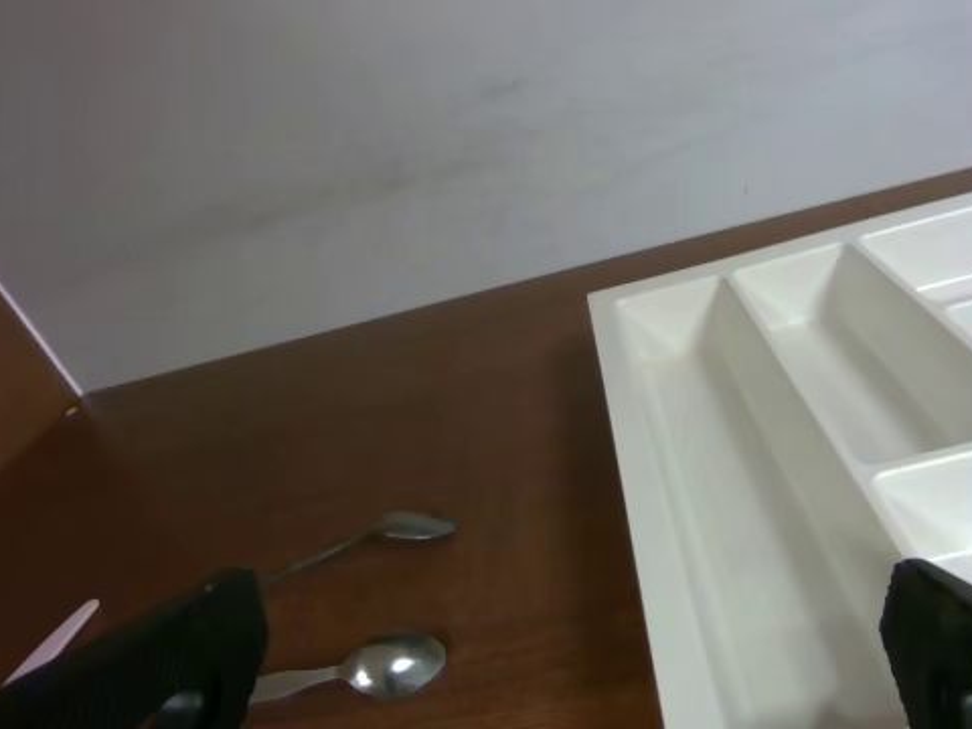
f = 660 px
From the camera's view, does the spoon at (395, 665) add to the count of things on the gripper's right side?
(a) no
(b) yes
(a)
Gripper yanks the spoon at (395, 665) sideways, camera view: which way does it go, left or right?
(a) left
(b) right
(b)
